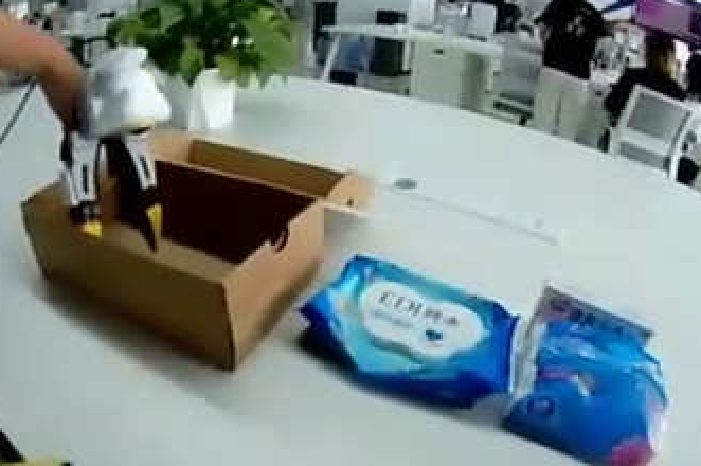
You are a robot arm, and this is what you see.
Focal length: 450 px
**How far away does the soft blue pack at <407, 333> sit from the point where this was shot (centimetres)?**
around 35.5 cm

**What would the soft blue pack at <407, 333> measure tip to tip (centimetres)?**
around 16.8 cm

**Depth to the green plant at <229, 32>, please. Use centimetres.**
around 73.5 cm

